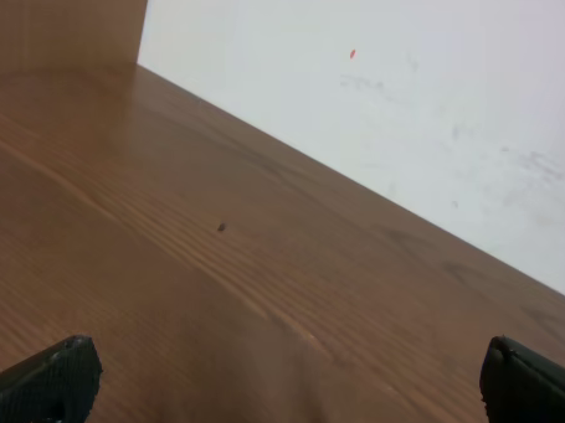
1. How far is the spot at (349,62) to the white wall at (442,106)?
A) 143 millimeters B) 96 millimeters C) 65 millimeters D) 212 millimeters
A
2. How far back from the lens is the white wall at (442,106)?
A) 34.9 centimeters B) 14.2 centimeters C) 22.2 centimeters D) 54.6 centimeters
D
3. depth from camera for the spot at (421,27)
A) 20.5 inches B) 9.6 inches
A
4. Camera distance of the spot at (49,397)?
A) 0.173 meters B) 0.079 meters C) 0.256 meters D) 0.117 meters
B
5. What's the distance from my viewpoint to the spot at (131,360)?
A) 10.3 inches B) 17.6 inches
A
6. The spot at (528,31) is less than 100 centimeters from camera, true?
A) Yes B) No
A
